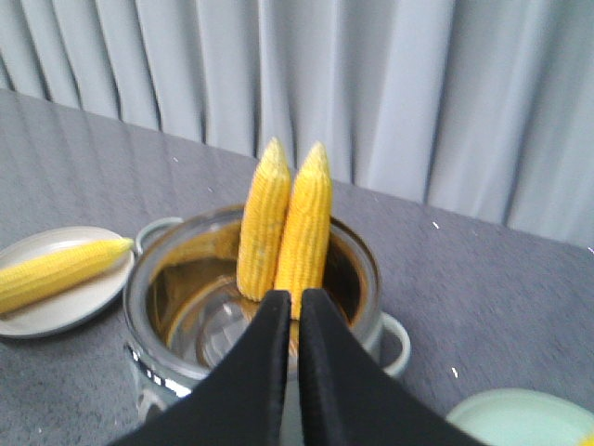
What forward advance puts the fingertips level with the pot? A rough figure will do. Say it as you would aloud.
Thirty-two centimetres
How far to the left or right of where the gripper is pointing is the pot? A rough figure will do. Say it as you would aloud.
Left by eleven centimetres
